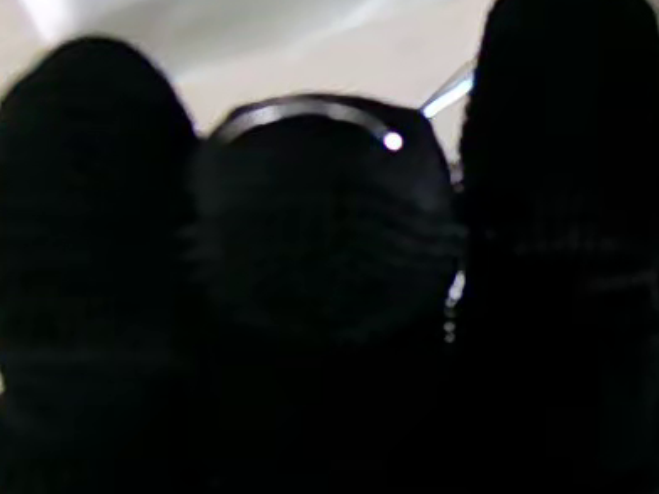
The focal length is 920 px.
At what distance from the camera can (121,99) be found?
3.52 inches

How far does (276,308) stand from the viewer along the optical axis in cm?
8.1

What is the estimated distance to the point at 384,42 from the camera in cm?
21.3

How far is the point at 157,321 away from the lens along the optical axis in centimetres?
8.3
